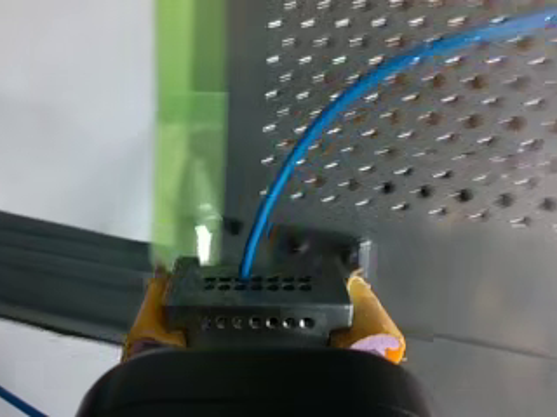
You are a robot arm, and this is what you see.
lens-to-perforated worktop at (486, 148) distance: 28.2 cm.
range to pixel (340, 240): 31.1 cm.
pixel (82, 141) camera depth: 36.9 cm.
3D dist the perforated worktop at (486, 148) to pixel (340, 240): 9.2 cm.
closer to viewer pixel (317, 139) vs pixel (23, 61): Pixel (317, 139).
camera range to pixel (2, 143): 39.6 cm.
real distance pixel (188, 167) to pixel (2, 143): 16.5 cm.
